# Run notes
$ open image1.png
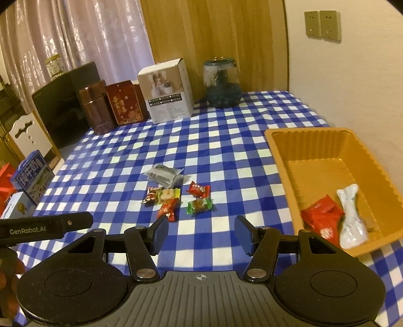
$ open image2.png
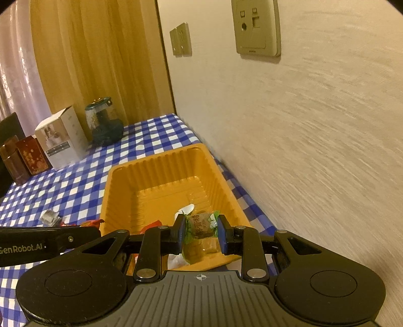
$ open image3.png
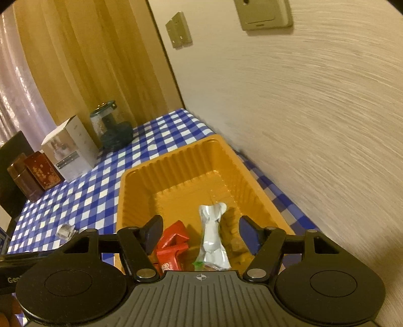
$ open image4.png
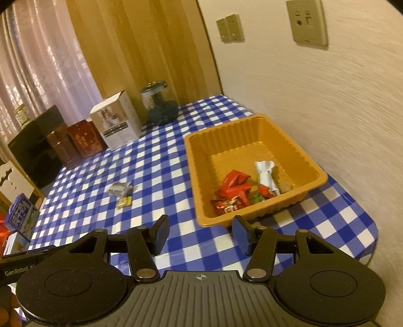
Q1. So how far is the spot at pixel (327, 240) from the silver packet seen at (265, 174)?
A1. 173 mm or so.

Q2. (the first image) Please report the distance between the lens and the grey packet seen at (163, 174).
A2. 379 mm, roughly.

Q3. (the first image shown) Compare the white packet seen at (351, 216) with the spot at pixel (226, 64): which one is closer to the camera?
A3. It looks like the white packet seen at (351, 216) is nearer.

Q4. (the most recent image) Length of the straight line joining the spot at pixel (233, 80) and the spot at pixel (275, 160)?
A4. roughly 412 mm

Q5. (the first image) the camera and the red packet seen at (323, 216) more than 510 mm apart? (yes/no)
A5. no

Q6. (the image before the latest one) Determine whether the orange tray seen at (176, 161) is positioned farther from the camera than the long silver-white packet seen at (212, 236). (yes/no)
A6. yes

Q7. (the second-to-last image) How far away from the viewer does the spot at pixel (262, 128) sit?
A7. Roughly 287 mm.

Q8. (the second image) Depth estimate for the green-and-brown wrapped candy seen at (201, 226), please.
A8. Approximately 137 mm.

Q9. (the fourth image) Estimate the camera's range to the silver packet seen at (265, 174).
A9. 350 mm, roughly.

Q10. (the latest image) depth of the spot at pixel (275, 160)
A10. 410 mm or so.

